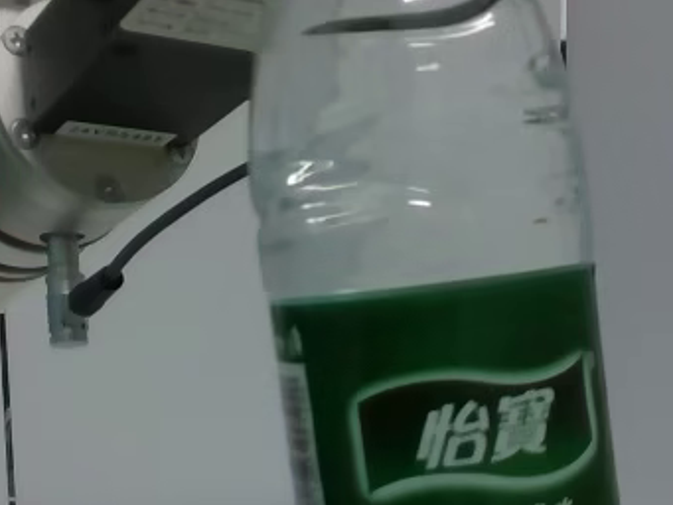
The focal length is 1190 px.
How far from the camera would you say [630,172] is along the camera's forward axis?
81.8 centimetres

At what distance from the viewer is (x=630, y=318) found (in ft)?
2.704

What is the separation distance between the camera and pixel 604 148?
33.24 inches

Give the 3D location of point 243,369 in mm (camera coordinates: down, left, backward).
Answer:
(82, 65, -827)

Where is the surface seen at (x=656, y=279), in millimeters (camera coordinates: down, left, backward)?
(18, -212, -794)

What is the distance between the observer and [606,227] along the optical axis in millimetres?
846

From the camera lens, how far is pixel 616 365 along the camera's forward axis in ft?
2.768

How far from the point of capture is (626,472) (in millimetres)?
834

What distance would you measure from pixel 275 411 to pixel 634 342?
0.832ft

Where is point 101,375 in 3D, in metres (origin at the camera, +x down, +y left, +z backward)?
(0.083, 0.157, -0.797)

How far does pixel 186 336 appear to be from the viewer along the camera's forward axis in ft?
2.670

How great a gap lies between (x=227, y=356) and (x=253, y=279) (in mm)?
56

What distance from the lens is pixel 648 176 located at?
800 mm

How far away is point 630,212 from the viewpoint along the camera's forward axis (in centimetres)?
82.0

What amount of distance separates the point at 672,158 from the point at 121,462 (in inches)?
16.35

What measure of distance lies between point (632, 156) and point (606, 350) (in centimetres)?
14.0
